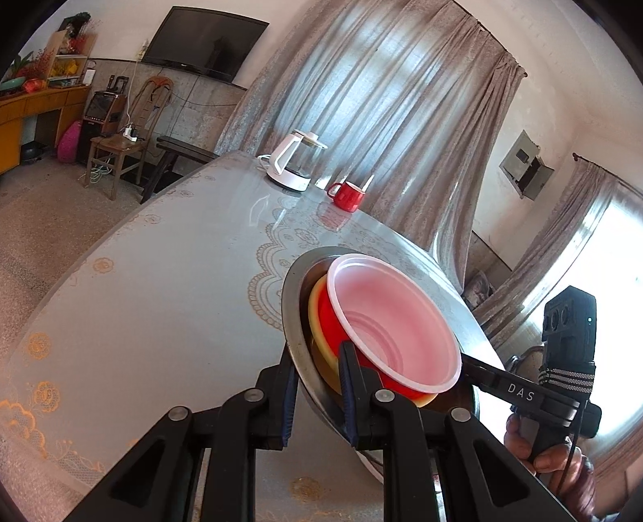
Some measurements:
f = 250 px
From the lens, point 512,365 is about 59 inches away.
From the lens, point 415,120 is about 65 inches away.
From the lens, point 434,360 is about 6 inches away.
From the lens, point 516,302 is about 77 inches away.
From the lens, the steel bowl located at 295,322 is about 5 inches away.
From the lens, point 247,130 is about 67 inches away.
